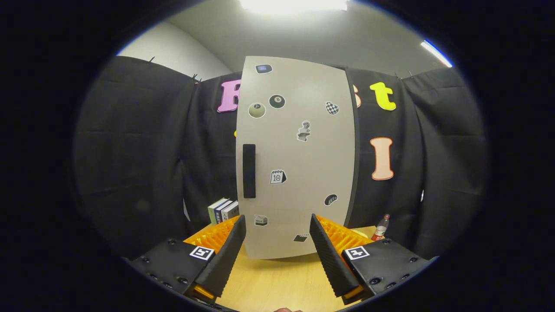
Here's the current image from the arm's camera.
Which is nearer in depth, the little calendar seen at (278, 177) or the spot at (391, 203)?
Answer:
The little calendar seen at (278, 177).
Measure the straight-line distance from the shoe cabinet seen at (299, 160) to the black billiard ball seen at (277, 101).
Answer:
182 millimeters.
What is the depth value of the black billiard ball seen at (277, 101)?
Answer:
332 millimeters.
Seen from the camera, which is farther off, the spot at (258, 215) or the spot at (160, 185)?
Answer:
The spot at (160, 185).
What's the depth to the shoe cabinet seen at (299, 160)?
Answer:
353 millimeters.
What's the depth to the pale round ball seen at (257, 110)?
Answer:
323 millimeters.
